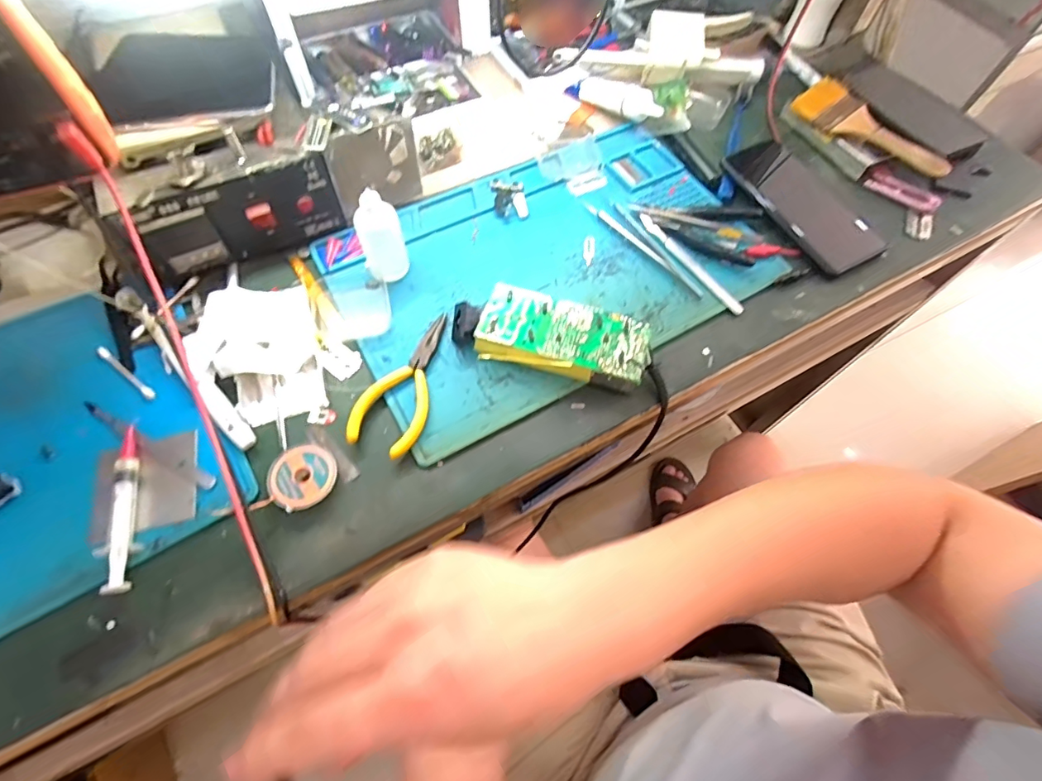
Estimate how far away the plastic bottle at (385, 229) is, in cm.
40.9
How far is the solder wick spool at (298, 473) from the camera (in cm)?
34.5
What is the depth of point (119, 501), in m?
0.324
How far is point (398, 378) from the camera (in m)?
0.379
